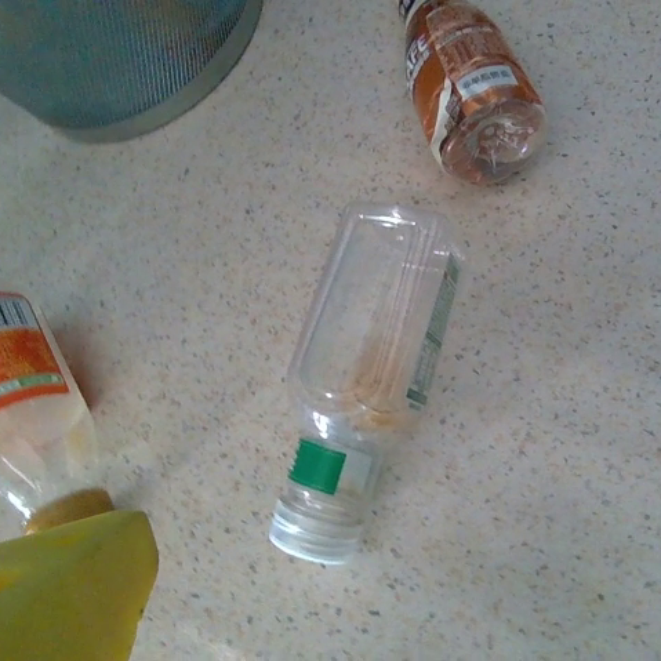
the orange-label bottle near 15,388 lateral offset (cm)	21 to the left
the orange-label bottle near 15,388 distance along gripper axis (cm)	17
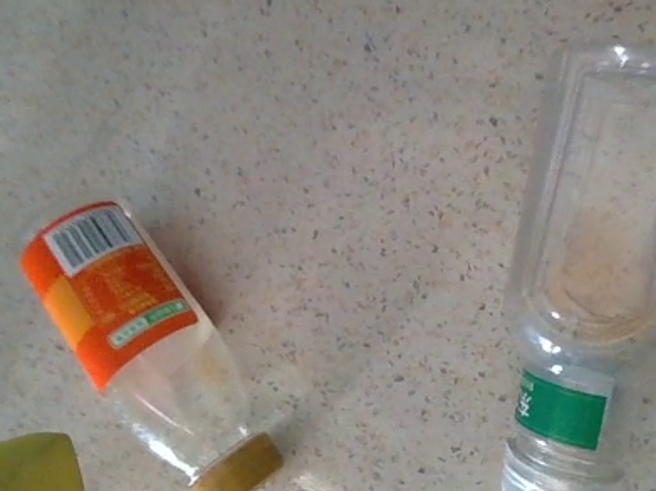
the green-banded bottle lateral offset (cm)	7 to the right
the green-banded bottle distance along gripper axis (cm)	11
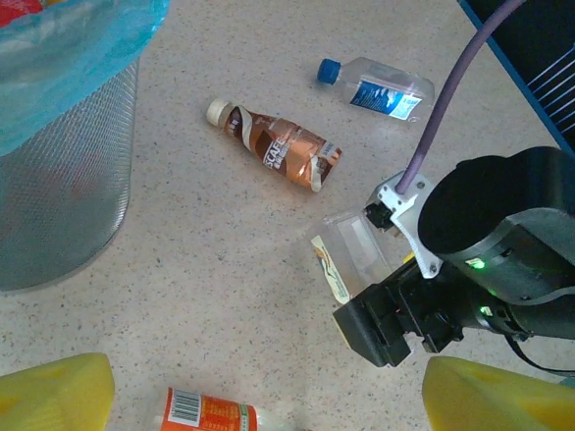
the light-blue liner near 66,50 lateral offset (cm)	7 to the left
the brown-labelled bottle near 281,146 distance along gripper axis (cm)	36
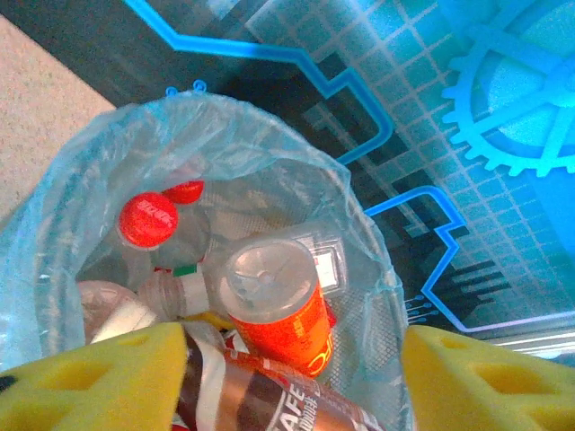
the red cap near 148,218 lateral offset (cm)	8 to the left
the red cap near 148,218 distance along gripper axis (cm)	10
